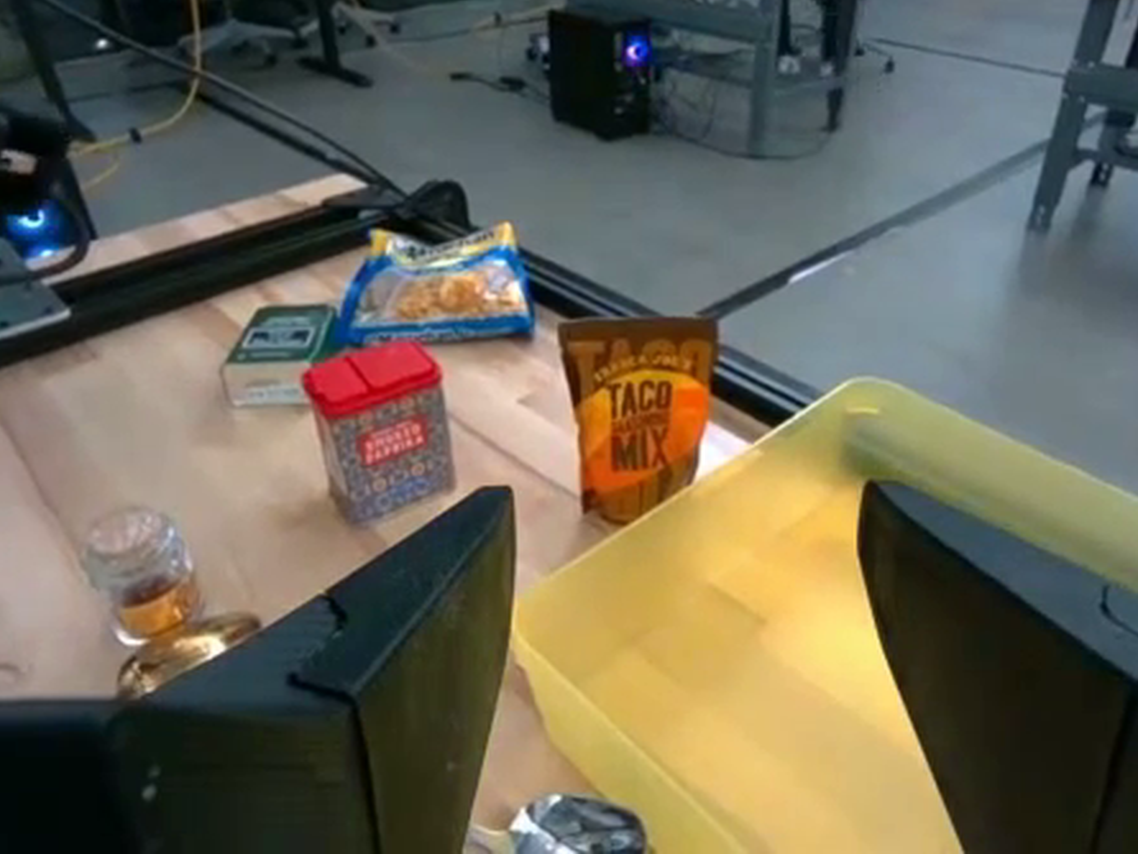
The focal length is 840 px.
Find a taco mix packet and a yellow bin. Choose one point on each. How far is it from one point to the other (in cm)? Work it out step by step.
Taco mix packet: pixel (640, 359), depth ≈ 40.9 cm
Yellow bin: pixel (701, 660), depth ≈ 38.4 cm
Gap across the image ≈ 14.3 cm
Depth gap = 40.9 - 38.4 = 2.5 cm
Straight-line distance = √(gap across the image² + depth gap²) = √(14.3² + 2.5²) = 14.5 cm
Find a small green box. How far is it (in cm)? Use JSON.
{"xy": [287, 338], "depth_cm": 56.1}
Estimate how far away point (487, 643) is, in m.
0.088
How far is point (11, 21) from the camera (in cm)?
367.6
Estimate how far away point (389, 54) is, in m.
4.860
